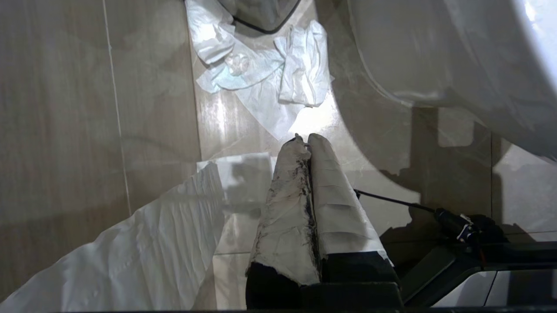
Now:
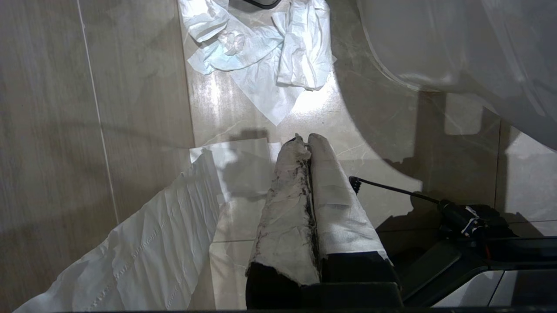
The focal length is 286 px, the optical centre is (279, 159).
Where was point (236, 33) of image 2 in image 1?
[241, 55]
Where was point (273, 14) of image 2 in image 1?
[275, 38]
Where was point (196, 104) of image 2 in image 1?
[203, 121]
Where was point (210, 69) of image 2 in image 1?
[217, 88]
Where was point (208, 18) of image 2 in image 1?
[216, 43]
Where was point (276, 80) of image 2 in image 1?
[278, 97]
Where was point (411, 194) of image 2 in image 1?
[409, 205]
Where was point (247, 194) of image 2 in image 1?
[250, 206]
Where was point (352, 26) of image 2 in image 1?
[347, 48]
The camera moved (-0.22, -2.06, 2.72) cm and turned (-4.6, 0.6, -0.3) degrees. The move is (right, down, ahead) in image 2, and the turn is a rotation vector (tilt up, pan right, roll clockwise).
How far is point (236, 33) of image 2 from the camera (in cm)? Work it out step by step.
Same point in image 1: (241, 55)
Lens distortion: small
Corrected for the turn = (241, 55) rotated by (4.6, -0.6, 0.3) degrees = (237, 28)
Disparity in y = 28 - 33 = -5 px, too small to triangulate
Depth by eye ≈ 49.6 cm
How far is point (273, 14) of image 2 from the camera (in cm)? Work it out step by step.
Same point in image 1: (275, 38)
Lens distortion: small
Corrected for the turn = (275, 38) rotated by (4.6, -0.6, 0.3) degrees = (273, 10)
Disparity in y = 10 - 14 = -4 px, too small to triangulate
Depth by eye ≈ 50.6 cm
